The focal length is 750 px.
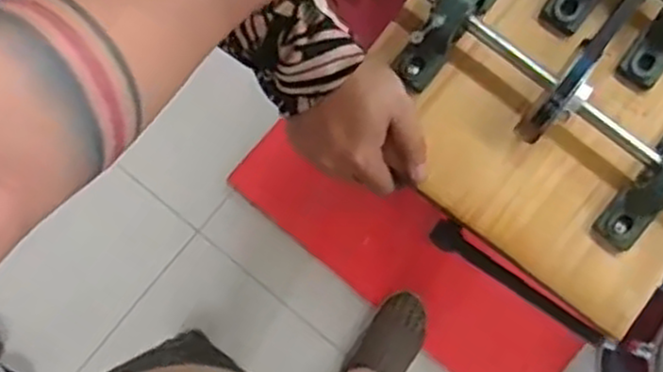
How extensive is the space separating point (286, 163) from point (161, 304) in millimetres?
362

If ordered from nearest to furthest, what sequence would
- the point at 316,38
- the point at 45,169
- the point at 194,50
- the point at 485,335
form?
the point at 45,169, the point at 194,50, the point at 316,38, the point at 485,335

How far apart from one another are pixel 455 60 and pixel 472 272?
3.099 feet

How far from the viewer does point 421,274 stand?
1.480m

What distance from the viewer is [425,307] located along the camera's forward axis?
57.77 inches

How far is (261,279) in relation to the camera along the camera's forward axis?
58.30 inches

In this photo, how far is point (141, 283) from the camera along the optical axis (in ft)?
4.890

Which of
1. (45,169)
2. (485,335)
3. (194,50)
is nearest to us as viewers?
(45,169)

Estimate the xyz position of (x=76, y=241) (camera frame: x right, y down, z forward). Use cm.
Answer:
(-48.0, 10.4, 147.9)

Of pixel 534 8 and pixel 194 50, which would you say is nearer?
pixel 194 50

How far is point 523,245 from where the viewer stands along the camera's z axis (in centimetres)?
56.6

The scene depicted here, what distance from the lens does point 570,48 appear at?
577mm

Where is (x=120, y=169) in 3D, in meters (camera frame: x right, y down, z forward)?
(-0.399, -0.034, 1.469)

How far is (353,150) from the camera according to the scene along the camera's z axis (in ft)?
1.816

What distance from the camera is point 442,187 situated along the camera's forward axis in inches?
22.75

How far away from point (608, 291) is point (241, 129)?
0.996m

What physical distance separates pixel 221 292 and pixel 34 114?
117.4 cm

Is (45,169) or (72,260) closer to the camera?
(45,169)

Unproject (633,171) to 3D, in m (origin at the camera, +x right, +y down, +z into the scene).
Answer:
(0.235, -0.011, 0.566)

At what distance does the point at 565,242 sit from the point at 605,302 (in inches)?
2.36

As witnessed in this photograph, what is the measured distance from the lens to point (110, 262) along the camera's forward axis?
1491 millimetres

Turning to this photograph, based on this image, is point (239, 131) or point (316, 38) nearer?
point (316, 38)

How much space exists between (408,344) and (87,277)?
62.7cm
